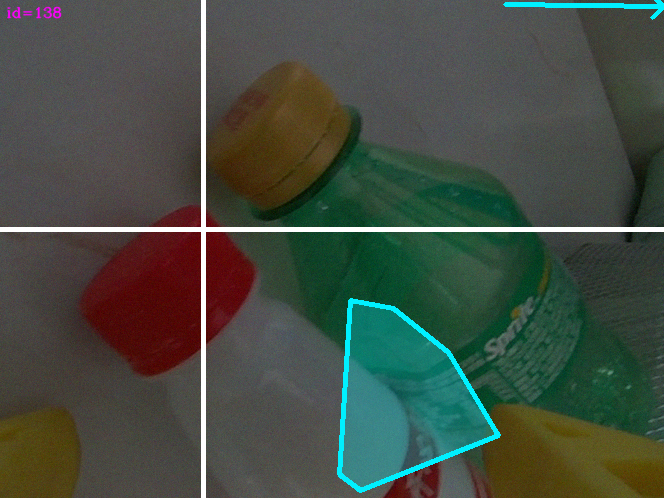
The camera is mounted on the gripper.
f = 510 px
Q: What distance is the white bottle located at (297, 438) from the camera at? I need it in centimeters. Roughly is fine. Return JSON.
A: {"answer_cm": 9}
